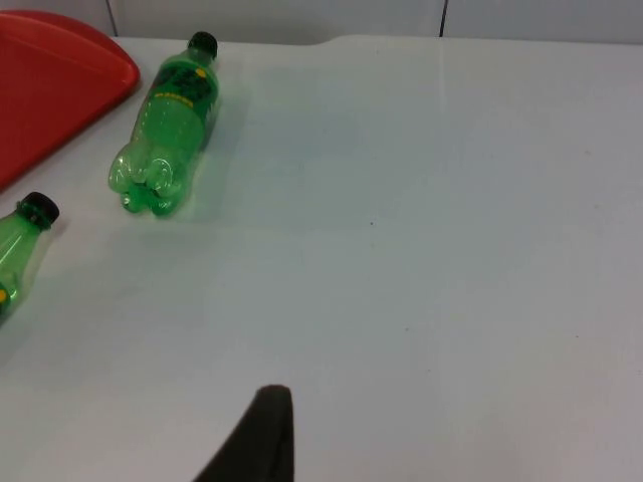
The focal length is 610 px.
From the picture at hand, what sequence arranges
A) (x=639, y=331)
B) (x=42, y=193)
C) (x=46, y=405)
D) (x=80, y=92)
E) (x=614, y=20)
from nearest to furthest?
(x=46, y=405)
(x=639, y=331)
(x=42, y=193)
(x=80, y=92)
(x=614, y=20)

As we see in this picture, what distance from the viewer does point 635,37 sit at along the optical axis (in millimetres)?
704

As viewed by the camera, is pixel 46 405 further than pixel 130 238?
No

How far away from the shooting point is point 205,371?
43.4 centimetres

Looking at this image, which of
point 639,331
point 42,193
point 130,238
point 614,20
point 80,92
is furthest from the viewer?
point 614,20

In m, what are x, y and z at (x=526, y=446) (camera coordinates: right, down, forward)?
(0.132, 0.121, 0.396)

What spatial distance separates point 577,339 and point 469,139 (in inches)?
9.27

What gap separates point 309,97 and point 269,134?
2.85 inches

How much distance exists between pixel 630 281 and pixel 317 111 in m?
0.33

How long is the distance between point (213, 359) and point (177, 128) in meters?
0.21

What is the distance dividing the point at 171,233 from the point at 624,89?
491 mm

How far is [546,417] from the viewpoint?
409 millimetres

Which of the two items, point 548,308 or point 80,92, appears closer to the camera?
point 548,308

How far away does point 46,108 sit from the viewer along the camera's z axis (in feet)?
2.07

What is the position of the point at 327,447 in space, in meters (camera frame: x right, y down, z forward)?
(0.004, 0.122, 0.396)

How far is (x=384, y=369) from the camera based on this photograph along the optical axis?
433mm

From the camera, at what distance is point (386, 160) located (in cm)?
58.1

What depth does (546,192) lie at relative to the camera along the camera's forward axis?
1.804ft

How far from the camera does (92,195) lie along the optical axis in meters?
0.55

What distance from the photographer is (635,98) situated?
0.64 m

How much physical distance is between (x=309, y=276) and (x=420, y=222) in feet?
0.37

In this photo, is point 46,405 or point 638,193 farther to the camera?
point 638,193

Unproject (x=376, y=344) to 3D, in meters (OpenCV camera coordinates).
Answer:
(0.041, 0.063, 0.446)
